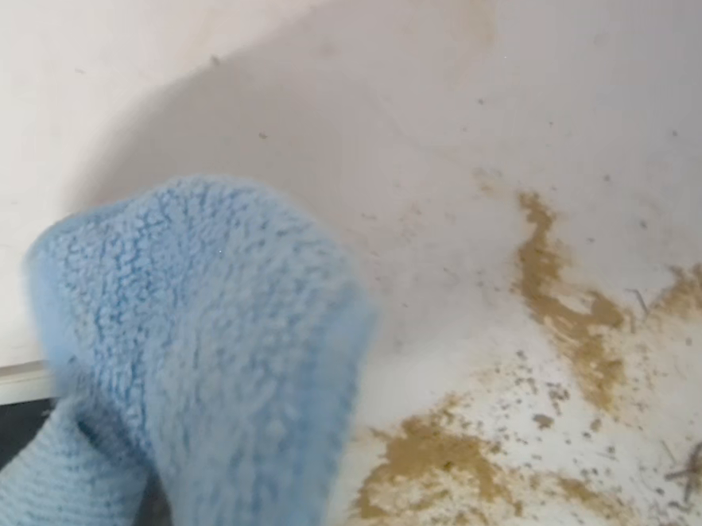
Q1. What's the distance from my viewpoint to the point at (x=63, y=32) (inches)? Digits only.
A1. 5.9

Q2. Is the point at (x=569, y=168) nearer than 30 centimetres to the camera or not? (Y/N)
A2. Y

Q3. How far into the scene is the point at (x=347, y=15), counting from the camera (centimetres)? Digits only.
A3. 15.5

